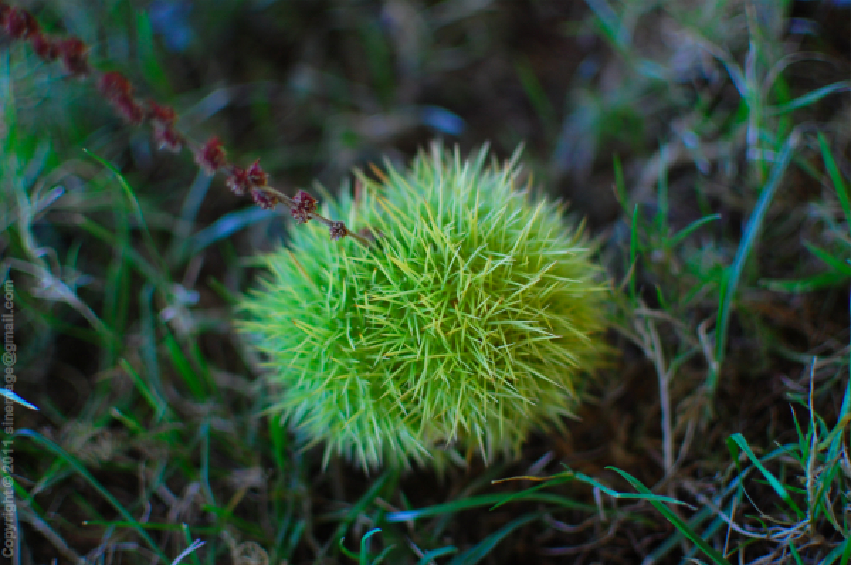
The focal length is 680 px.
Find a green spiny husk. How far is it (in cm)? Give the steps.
Location: (429, 318)
Endpoints: (270, 366), (596, 267)
Span in pixels = √((596 − 270)² + (366 − 267)²) = 341 px
Physical span ≈ 6.4 cm
Distance from the camera = focal length × physical span / span in pixels = 680 × 6.4 / 341 = 12.8 cm
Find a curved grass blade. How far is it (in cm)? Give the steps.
Location: (743, 256)
Endpoints: (709, 395), (794, 131)
Span in pixels = √((794 − 709)² + (395 − 131)²) = 277 px
Physical span ≈ 5.9 cm
Distance from the camera = focal length × physical span / span in pixels = 680 × 5.9 / 277 = 14.5 cm
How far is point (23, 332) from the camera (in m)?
0.185
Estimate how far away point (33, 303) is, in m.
0.184
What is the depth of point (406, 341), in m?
0.124
